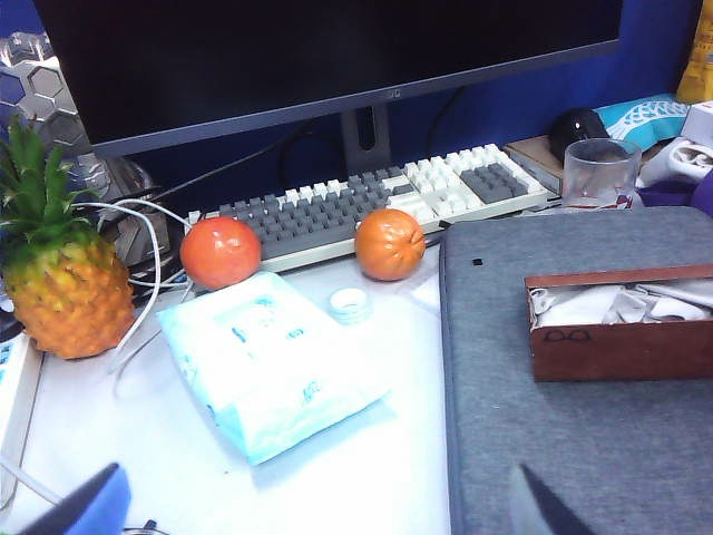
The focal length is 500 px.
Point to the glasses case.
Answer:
(617, 347)

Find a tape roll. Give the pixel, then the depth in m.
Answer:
(350, 304), 0.498 m

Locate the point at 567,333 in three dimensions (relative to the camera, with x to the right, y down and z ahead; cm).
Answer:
(13.4, 4.3, 33.8)

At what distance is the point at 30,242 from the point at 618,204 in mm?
588

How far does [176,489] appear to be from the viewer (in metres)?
0.36

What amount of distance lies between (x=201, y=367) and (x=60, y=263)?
0.16 metres

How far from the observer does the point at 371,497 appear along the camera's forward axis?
0.34m

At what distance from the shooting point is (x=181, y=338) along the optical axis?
44.2 cm

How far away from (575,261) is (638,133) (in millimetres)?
322

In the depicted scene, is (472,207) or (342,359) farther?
(472,207)

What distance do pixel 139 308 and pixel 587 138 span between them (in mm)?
587

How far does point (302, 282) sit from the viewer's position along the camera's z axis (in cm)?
56.4

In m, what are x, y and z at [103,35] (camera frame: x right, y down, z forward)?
(-0.229, -0.203, 0.441)

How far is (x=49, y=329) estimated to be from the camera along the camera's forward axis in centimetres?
46.3

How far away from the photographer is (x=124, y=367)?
0.48m

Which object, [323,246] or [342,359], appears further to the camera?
[323,246]

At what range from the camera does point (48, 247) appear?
445 mm

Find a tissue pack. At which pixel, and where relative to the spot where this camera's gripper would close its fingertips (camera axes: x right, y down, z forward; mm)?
(274, 361), offset (-62, 35, 301)

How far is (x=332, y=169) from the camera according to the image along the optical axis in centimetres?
72.8

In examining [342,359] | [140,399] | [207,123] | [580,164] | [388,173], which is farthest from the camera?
[388,173]
